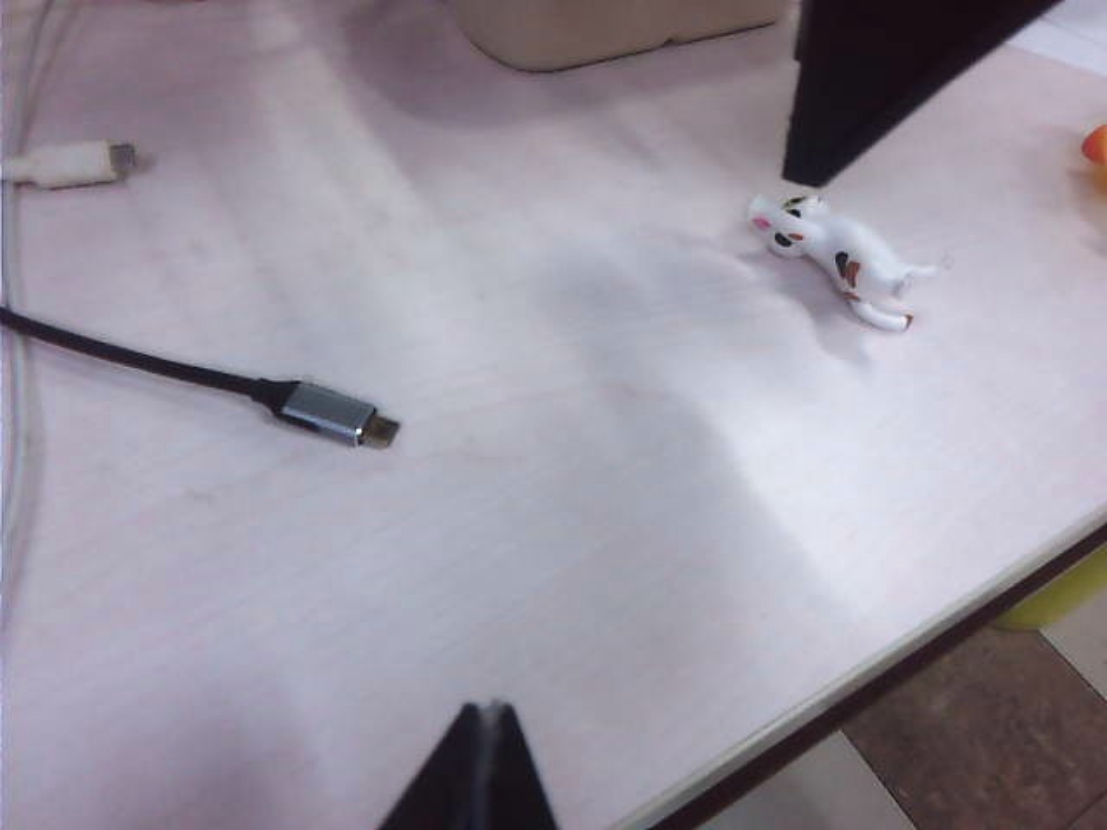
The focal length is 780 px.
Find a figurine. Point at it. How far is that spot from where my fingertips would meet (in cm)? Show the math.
Where the fingertips would meet: at (491, 731), depth ~ 9.5 cm
Figurine: at (798, 229), depth ~ 23.5 cm
Forward = object depth - fingertip depth = 23.5 - 9.5 = 14.0 cm
Right of the fingertips ~ 7.8 cm
Down from the fingertips ~ -9.4 cm
Total distance = sqrt(forward**2 + right**2 + down**2) = sqrt(14.0**2 + 7.8**2 + (-9.4)**2) = 18.6 cm
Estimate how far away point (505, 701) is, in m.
0.159
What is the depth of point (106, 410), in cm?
20.0
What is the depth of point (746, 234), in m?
0.257
